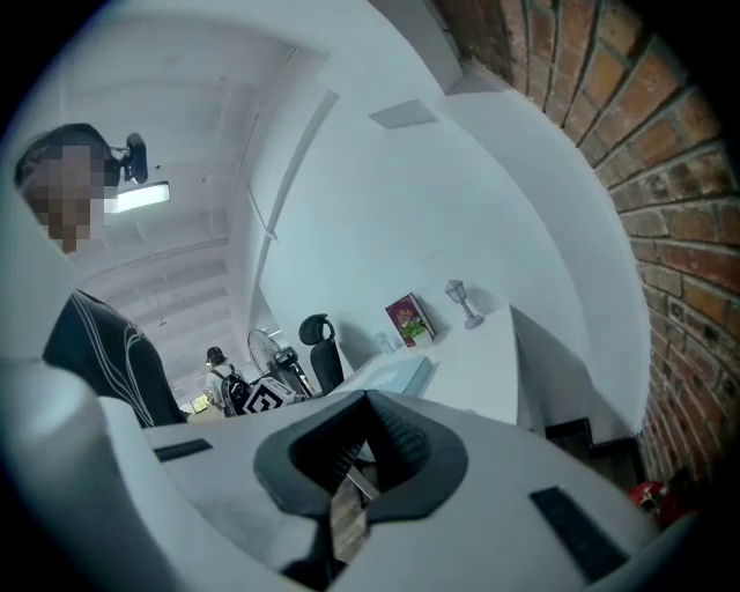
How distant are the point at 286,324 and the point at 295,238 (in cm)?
104.7

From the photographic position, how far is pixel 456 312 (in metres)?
0.675

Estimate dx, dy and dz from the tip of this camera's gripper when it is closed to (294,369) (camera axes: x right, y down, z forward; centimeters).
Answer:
(-70.8, 59.4, 139.1)

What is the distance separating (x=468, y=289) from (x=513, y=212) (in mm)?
317

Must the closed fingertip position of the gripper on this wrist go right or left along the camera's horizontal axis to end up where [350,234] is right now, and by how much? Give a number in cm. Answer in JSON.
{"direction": "left", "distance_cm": 9.7}

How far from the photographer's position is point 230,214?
2016 mm

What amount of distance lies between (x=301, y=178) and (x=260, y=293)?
1878mm

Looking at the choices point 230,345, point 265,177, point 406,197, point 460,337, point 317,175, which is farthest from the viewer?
point 230,345

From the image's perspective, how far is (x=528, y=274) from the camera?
0.460 meters

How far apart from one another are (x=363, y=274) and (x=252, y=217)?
152.5 cm

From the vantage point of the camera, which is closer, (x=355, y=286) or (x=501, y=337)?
(x=501, y=337)

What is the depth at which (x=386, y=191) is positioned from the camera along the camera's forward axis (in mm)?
690

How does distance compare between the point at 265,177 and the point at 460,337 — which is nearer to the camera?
the point at 460,337

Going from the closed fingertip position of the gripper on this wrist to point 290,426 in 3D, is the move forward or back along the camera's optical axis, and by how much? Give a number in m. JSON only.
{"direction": "back", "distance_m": 0.040}

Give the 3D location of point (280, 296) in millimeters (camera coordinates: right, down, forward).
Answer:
(-953, -42, 1721)

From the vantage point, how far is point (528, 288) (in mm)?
472

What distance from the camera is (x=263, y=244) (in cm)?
151.9

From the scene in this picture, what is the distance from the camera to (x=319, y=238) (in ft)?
3.446

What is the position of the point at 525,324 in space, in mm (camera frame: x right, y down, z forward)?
(567, 87, 510)

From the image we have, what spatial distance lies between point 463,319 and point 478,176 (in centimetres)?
54.1

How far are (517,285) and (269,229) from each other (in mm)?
1773

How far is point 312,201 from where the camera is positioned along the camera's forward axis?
98.6 cm

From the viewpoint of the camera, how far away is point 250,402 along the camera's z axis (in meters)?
0.233

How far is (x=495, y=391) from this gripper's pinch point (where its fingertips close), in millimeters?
288

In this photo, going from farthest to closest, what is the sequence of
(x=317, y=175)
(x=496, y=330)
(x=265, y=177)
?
(x=265, y=177) > (x=317, y=175) > (x=496, y=330)

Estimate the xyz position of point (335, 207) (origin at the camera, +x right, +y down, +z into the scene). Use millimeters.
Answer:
(-192, -518, 891)

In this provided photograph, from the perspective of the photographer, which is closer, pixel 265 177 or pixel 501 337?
pixel 501 337
